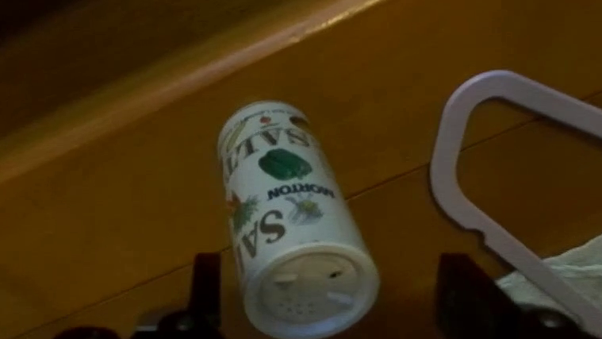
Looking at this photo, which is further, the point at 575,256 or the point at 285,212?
the point at 575,256

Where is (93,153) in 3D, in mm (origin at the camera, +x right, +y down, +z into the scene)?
(-85, -7, 232)

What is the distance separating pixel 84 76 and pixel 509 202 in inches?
13.64

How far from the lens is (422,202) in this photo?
28.1 centimetres

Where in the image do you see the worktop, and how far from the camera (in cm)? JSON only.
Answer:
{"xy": [71, 237], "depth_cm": 25.2}

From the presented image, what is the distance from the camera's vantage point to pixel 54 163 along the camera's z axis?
0.23m

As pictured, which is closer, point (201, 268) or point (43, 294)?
point (201, 268)

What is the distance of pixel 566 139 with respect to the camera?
27.8 centimetres

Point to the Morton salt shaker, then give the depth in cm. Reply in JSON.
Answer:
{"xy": [297, 214], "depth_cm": 16.7}

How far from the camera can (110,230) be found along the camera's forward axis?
254 millimetres

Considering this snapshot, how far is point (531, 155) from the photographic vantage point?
0.915 ft

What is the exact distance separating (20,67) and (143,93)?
28.9 centimetres

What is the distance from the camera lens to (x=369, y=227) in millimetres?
283

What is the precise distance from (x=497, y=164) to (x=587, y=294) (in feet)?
0.34

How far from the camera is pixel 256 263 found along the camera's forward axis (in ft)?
0.53

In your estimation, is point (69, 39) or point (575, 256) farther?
point (69, 39)

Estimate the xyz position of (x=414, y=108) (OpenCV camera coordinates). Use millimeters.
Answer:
(46, -25, 252)

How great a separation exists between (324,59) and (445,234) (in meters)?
0.12

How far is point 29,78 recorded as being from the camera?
466mm
